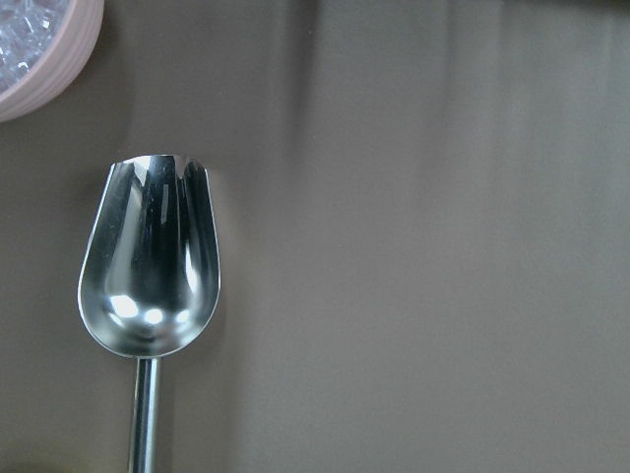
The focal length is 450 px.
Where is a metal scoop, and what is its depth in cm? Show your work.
Pixel: (150, 271)
Edge pixels: (78, 296), (204, 326)
Span in the image = sqrt((204 - 78)**2 + (326 - 296)**2) = 130 px
Real span ~ 9.0 cm
Distance from the camera = focal length * real span / span in the image = 450 * 9.0 / 130 = 31.2 cm
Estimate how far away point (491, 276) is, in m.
0.362
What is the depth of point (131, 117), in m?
0.351
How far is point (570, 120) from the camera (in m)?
0.359
